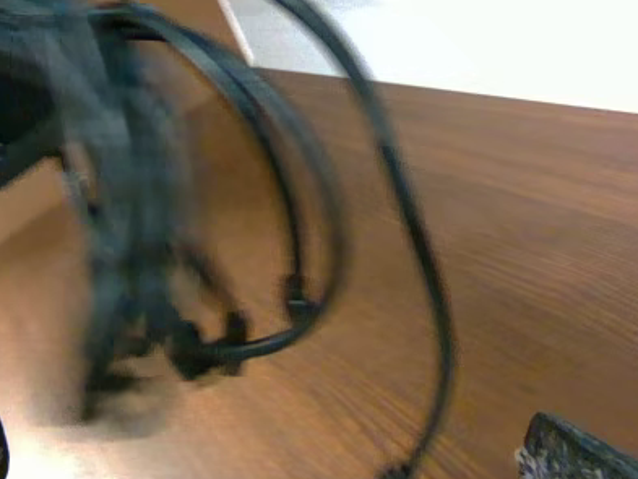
nearest pick (the spot at pixel column 580, row 47, the spot at pixel column 588, row 250) = the spot at pixel column 588, row 250
the spot at pixel column 187, row 419 depth value = 44.5 cm
the spot at pixel column 408, row 18 depth from viewpoint = 69.1 cm
depth of the spot at pixel column 598, row 190 = 48.5 cm
which farther the spot at pixel column 51, row 109 or the spot at pixel column 44, row 249 = the spot at pixel column 44, row 249
the spot at pixel column 588, row 250 to the spot at pixel column 44, row 249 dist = 74.7 cm
